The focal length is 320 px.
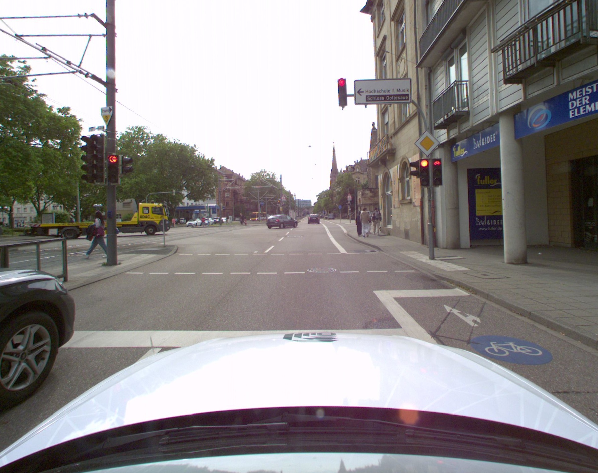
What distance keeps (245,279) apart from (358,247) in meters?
7.57

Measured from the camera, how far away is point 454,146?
11.4 metres

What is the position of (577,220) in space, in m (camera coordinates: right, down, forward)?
(9.50, -0.55, 10.90)

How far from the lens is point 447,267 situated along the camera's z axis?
27.5ft

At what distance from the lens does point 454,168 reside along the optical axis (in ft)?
38.6

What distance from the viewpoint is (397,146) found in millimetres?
16581

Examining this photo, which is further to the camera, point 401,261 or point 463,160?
point 463,160

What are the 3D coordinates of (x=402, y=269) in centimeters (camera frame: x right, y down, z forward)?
(267, 82, 843)

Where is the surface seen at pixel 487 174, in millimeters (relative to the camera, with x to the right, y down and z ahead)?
(7099, -2311, 11976)

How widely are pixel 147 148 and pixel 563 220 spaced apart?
246 feet

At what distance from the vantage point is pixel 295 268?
348 inches

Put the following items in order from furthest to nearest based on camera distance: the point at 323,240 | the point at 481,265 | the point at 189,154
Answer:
the point at 189,154
the point at 323,240
the point at 481,265

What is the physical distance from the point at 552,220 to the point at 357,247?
286 inches

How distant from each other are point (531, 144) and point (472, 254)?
524 centimetres

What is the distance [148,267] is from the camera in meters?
9.31

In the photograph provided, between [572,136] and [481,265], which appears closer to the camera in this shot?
[481,265]

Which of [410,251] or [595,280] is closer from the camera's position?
[595,280]

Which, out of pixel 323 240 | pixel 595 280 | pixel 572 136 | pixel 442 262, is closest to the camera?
pixel 595 280

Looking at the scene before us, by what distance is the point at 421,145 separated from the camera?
9788 mm

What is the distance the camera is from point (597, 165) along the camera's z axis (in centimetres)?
1174

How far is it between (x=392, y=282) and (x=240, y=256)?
621 cm

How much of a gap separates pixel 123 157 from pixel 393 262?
28.2 ft

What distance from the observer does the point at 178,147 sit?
6824cm
